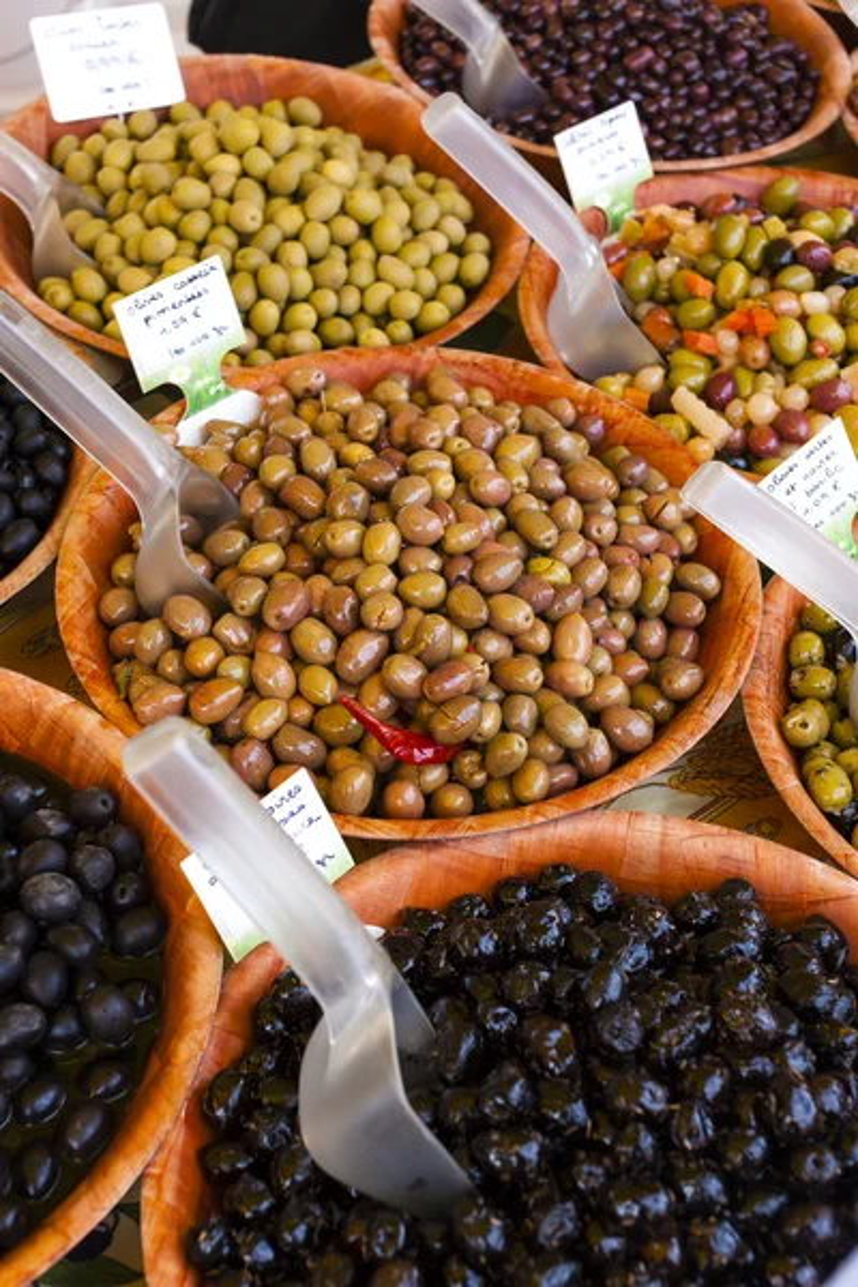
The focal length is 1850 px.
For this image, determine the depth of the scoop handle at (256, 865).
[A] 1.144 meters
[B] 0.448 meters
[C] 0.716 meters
C
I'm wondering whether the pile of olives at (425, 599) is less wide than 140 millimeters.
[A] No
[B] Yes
A
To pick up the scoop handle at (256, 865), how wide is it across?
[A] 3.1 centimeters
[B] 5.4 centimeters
A
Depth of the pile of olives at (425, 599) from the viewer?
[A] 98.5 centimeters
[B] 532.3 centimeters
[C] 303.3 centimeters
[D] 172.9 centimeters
A
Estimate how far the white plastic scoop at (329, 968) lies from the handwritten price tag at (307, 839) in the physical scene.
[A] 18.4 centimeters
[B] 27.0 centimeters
A
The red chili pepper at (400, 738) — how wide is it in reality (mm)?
14 millimeters
